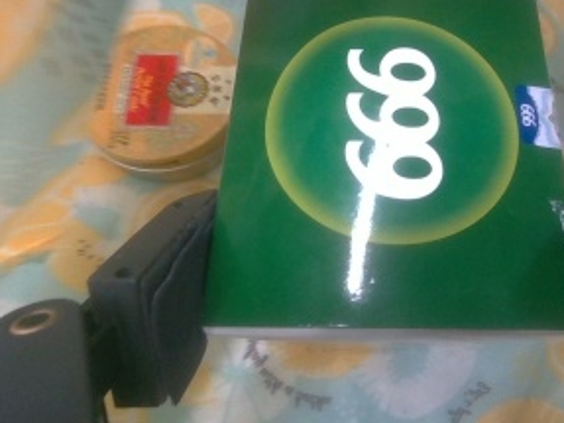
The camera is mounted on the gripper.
**Please work out how wide the red label at pixel (160, 115) is. [inches] Format: JSON**
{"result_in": 0.7}

**What depth would a depth sensor at the camera report for the red label at pixel (160, 115)? [inches] Format: JSON**
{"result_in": 7.3}

